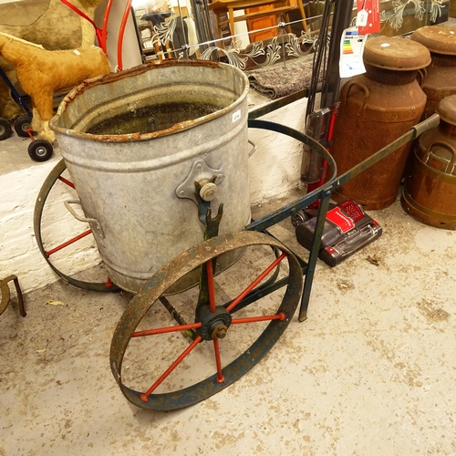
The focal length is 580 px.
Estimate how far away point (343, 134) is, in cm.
208.3
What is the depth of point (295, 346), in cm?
174.2
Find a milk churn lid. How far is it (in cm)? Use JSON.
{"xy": [396, 54], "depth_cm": 187.7}
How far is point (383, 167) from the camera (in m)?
2.07
